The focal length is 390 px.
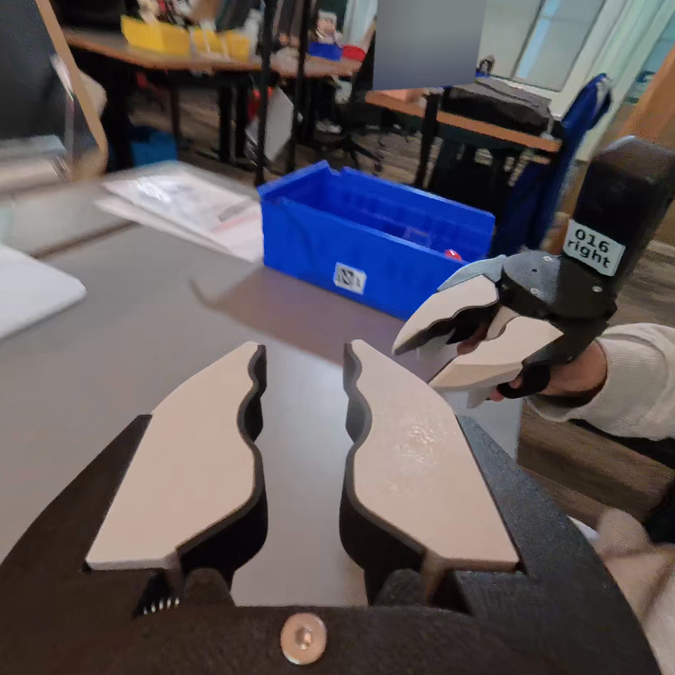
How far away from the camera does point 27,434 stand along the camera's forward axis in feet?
0.904

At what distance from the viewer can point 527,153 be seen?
1.615 meters

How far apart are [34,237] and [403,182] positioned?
3.668 meters

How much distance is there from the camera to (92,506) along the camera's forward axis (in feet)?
0.215

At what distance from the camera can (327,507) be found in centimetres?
28.5

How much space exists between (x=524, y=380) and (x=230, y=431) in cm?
23.1

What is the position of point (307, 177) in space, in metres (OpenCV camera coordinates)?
(-0.049, -0.236, 0.609)

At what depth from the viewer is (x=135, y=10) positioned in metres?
2.520

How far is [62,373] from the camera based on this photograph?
331mm

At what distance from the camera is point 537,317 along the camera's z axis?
0.273 meters

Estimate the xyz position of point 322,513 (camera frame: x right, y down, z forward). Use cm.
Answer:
(-1.2, 13.4, 27.9)

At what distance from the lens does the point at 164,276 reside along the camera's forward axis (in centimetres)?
49.1

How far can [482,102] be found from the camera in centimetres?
154.1

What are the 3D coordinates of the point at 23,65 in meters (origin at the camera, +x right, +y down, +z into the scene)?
(-0.258, -0.220, 0.322)

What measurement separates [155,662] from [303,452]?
0.284 m

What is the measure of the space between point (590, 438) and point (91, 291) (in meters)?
1.739

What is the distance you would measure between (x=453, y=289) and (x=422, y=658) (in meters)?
0.258
